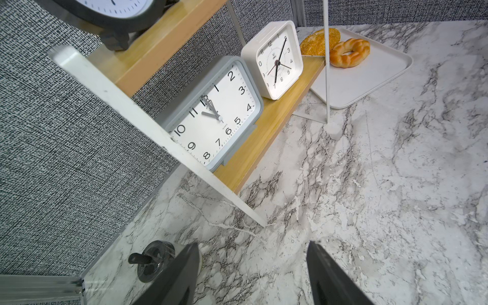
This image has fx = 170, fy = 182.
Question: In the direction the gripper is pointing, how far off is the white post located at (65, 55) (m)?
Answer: Something like 0.036 m.

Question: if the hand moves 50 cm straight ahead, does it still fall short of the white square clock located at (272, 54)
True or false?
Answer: false

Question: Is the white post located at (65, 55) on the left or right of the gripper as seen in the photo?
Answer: Left!

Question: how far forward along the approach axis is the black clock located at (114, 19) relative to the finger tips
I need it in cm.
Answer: The black clock located at (114, 19): 10.9 cm.

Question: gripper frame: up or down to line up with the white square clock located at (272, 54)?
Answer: Shift up.

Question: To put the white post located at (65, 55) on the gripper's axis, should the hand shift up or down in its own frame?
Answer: Shift up.

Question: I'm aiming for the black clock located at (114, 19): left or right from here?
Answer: Left!

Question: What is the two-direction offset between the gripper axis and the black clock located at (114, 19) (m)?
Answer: Go 0.111 m left and 0.118 m up.

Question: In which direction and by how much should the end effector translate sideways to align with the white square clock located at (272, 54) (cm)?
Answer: 3.4 cm right, approximately.

